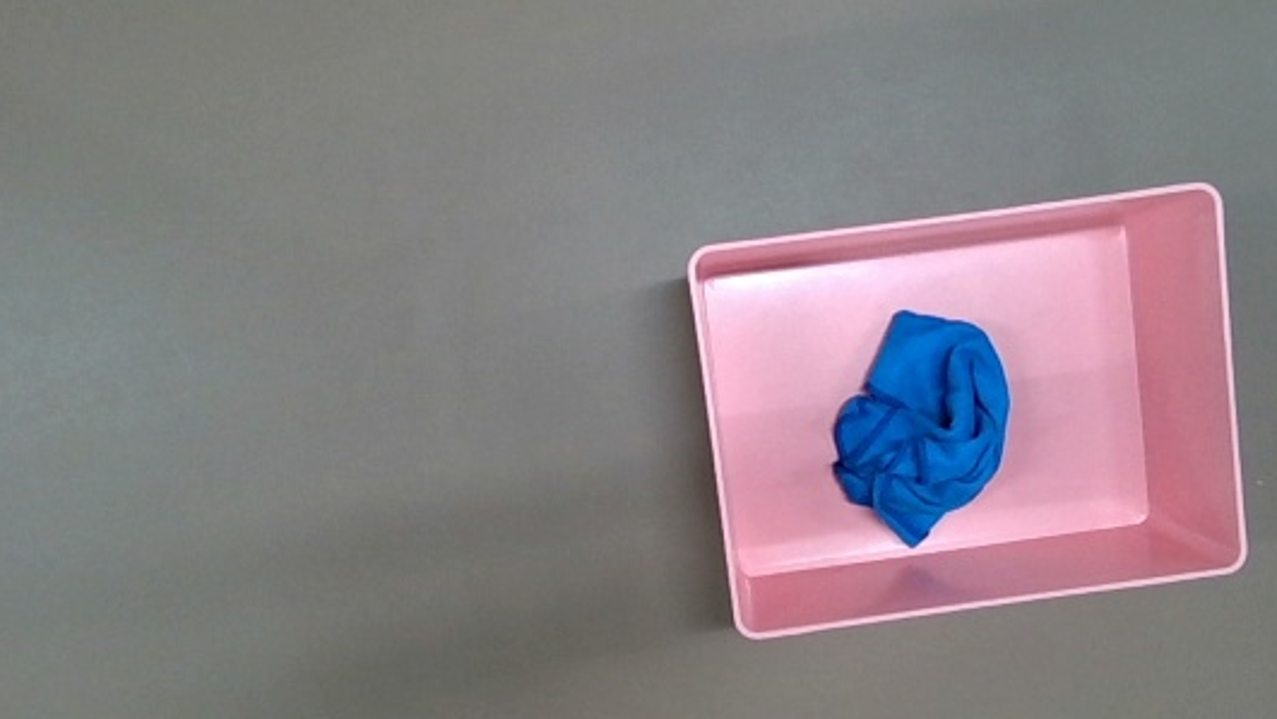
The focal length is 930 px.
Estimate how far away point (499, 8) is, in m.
0.630
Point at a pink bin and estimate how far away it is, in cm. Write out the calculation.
Position in the image: (1095, 294)
Edges: (714, 444), (1233, 375)
Size in the image = √((1233 − 714)² + (444 − 375)²) = 524 px
Real size ≈ 33.3 cm
Depth = focal length × real size ÷ size in the image = 930 × 33.3 ÷ 524 = 59.1 cm
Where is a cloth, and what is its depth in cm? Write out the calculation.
Position in the image: (922, 436)
Edges: (878, 511), (980, 331)
Size in the image = √((980 − 878)² + (511 − 331)²) = 207 px
Real size ≈ 13.8 cm
Depth = focal length × real size ÷ size in the image = 930 × 13.8 ÷ 207 = 62.0 cm
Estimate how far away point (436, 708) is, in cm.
67.9
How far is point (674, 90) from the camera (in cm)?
63.7
